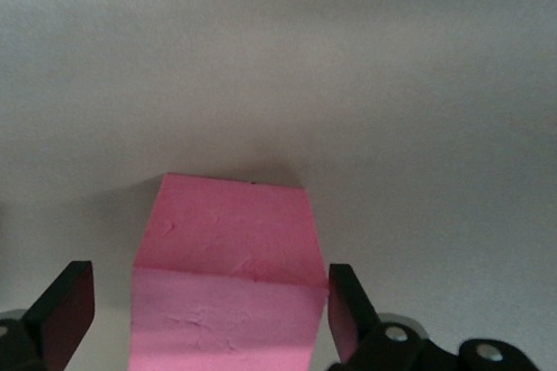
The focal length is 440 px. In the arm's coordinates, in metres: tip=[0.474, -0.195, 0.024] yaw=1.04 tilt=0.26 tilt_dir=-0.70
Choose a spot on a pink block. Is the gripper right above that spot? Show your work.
Pink block: pixel (230, 287)
Going straight down, the gripper lands at: (210, 291)
Gap right in the image ≈ 0.009 m
Gap up in the image ≈ 0.025 m
Image right, in the arm's axes = (cos(yaw), sin(yaw)) = (cos(1.04), sin(1.04)) = (0.506, 0.862)
Image up, in the arm's axes = (-sin(yaw), cos(yaw)) = (-0.862, 0.506)
Move = gap right * image right + gap up * image up = 0.009 * (0.506, 0.862) + 0.025 * (-0.862, 0.506) = (-0.017, 0.020) m
Target = tip + move = (0.474, -0.195) + (-0.017, 0.020) = (0.457, -0.175) m
Length of the move = sqrt((-0.017)^2 + 0.020^2) = 0.026 m
Lined up (within 0.02 m)? 0.026 >= 0.02, so no
